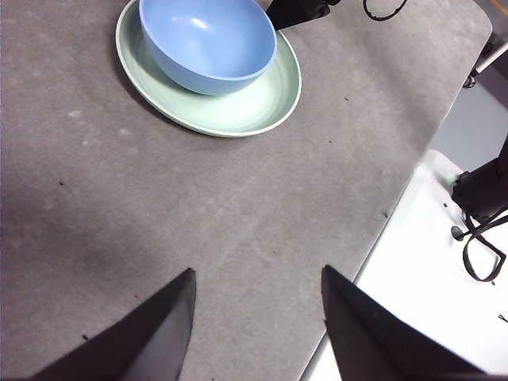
Vertical offset of the plate seen at (254, 104) w.r.t. gripper axis, end-effector frame.
up 0.020 metres
Side offset from my fingertips to the plate seen at (254, 104)?
left 0.007 metres
How far must I push the gripper forward so the fingertips line up with the plate seen at (254, 104)?
0.312 metres
